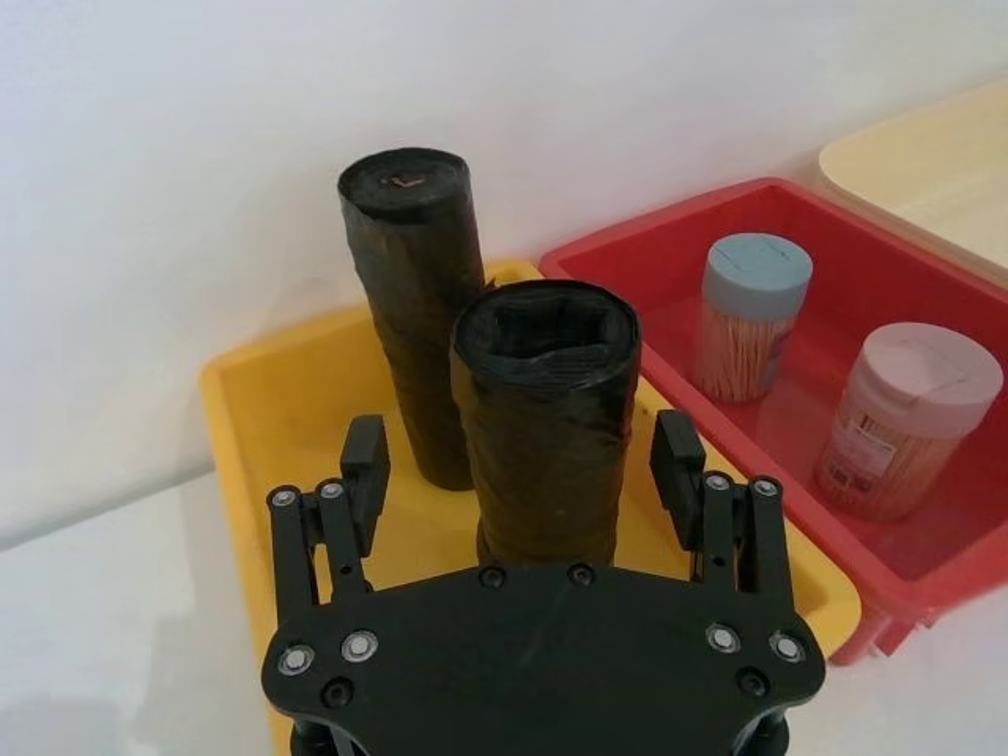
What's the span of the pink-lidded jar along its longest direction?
9.2 cm
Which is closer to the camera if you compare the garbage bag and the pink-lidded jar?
The garbage bag
